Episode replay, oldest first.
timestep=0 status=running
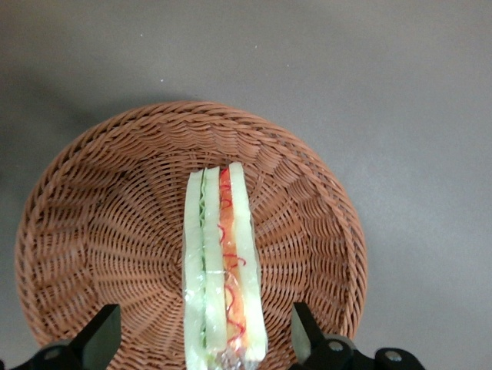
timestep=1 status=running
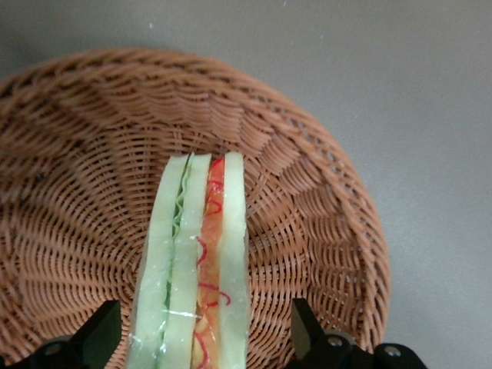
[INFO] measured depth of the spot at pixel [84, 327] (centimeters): 11.5
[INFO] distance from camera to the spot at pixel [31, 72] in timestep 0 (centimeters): 27.3
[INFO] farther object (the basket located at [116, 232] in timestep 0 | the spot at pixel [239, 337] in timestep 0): basket located at [116, 232] in timestep 0
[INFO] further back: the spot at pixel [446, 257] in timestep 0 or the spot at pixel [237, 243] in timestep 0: spot at pixel [446, 257] in timestep 0
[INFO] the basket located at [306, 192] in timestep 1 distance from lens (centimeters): 19.4
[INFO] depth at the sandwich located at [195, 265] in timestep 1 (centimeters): 14.1
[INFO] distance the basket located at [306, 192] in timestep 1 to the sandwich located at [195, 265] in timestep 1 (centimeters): 8.9
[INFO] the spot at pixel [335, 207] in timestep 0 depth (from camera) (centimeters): 23.2
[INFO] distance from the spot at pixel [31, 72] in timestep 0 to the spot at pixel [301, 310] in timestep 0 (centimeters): 31.0
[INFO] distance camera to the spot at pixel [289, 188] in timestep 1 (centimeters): 20.5
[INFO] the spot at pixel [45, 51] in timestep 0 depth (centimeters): 27.1
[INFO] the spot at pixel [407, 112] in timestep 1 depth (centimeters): 21.7
